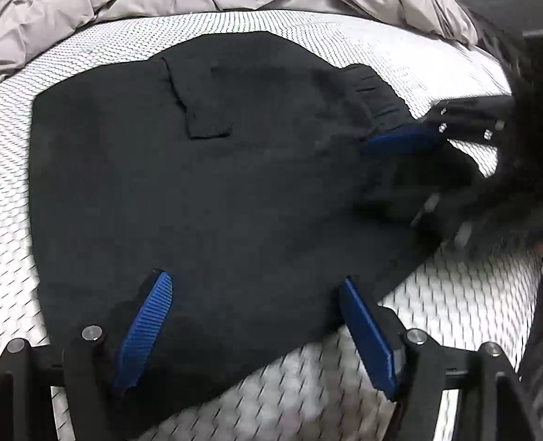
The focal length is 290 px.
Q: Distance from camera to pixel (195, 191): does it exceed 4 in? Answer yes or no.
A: Yes
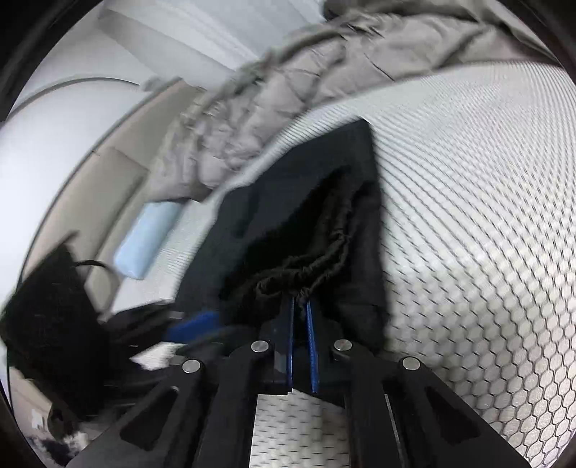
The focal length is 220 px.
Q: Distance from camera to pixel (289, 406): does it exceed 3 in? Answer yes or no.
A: Yes
